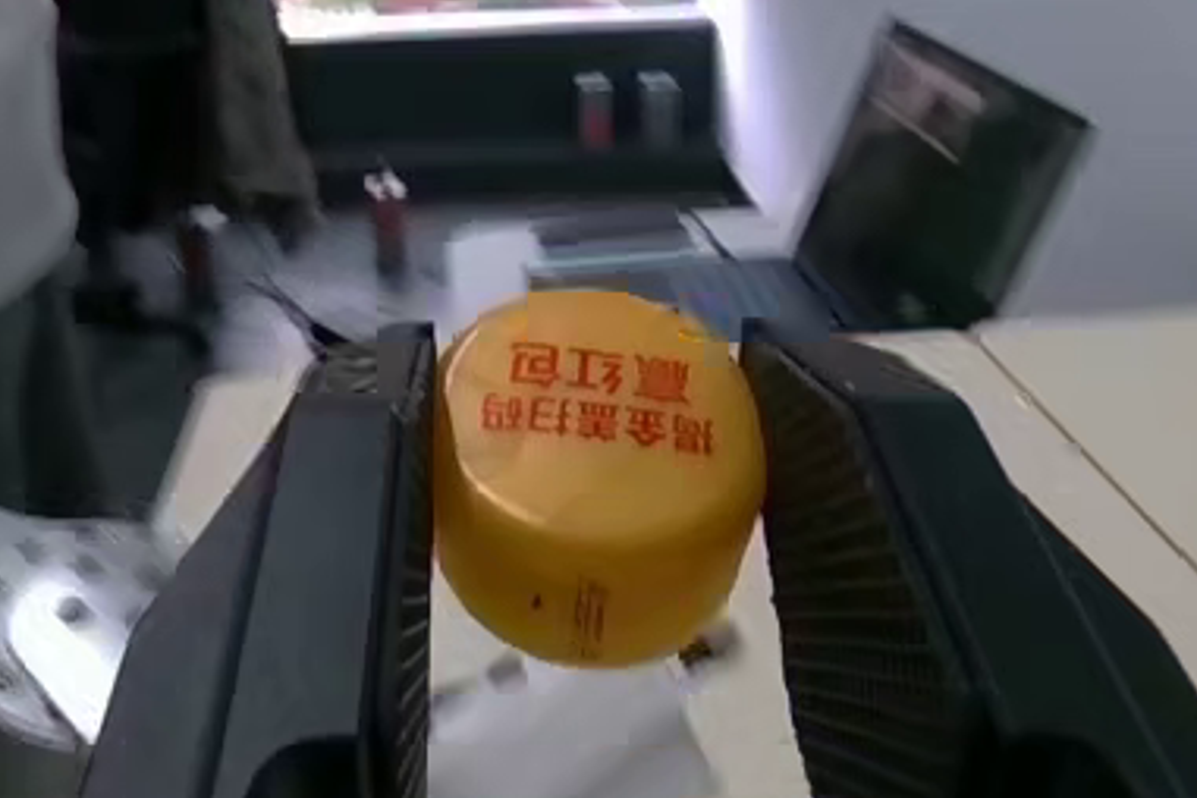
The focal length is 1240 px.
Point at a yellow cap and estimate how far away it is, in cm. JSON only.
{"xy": [598, 447], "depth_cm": 9.1}
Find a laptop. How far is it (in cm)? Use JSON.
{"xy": [950, 171], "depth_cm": 92.4}
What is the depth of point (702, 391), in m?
0.094
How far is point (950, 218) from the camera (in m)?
0.910
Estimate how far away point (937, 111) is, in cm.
96.3
